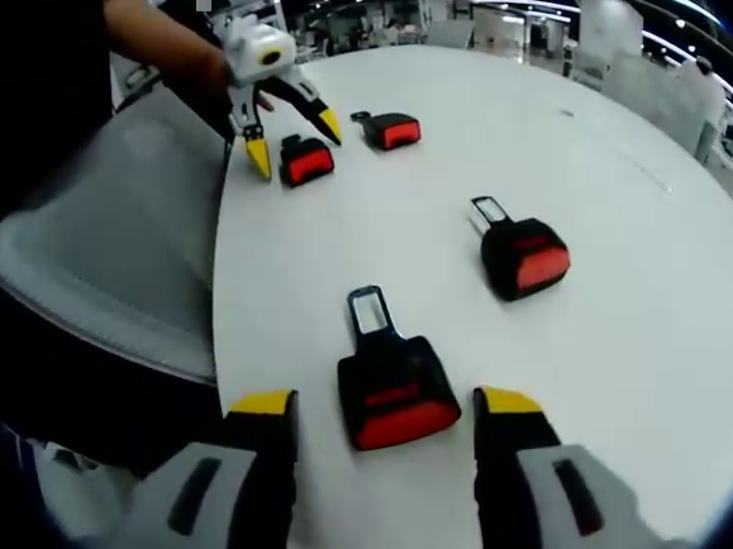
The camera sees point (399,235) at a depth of 7.6 in.
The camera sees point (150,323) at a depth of 5.3 in.
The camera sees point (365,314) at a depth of 6.2 in.
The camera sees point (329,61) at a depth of 41.1 in.
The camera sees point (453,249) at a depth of 7.0 in.
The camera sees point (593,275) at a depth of 5.7 in.
